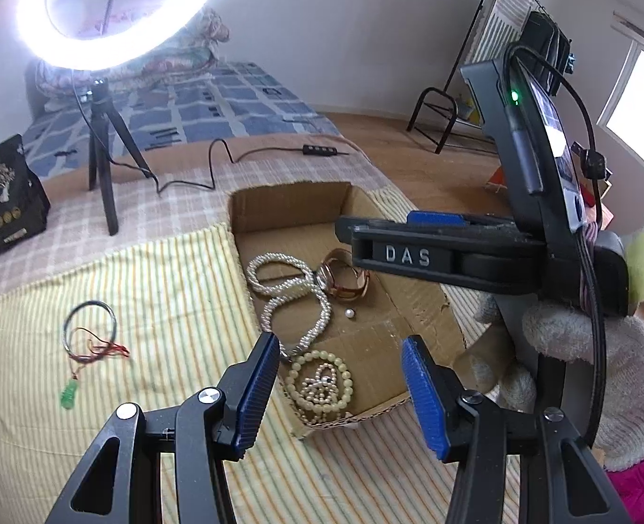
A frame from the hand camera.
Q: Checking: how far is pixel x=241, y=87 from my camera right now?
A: 0.864m
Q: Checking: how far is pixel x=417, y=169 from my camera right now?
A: 1.395m
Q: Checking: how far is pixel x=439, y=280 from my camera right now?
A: 0.105m
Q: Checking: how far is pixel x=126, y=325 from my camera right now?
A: 0.236m
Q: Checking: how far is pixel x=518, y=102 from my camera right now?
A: 0.077m
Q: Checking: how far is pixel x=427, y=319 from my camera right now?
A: 0.284m
